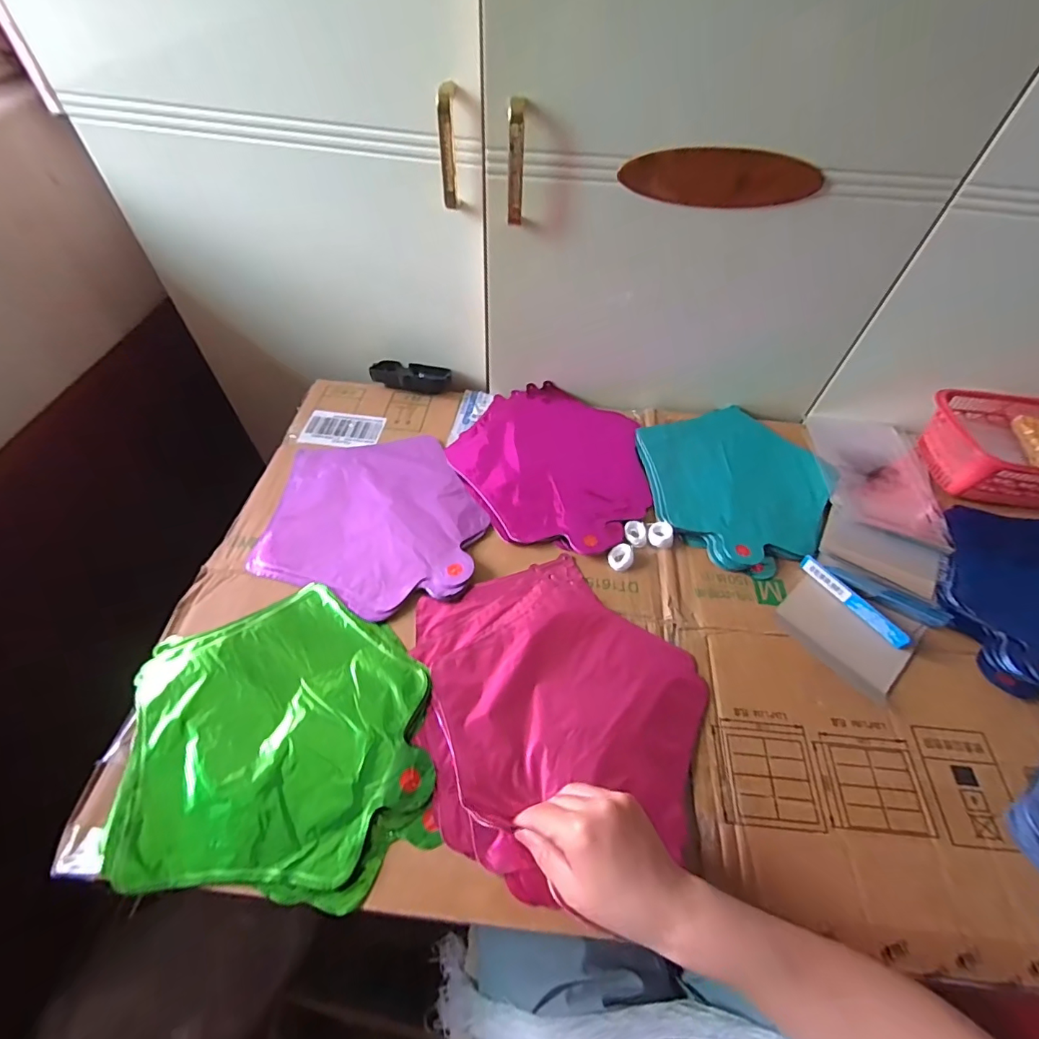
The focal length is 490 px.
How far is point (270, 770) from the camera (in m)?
0.392
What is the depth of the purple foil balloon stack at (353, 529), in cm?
53.4
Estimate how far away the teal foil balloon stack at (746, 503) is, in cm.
59.4
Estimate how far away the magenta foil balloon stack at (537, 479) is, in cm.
59.8
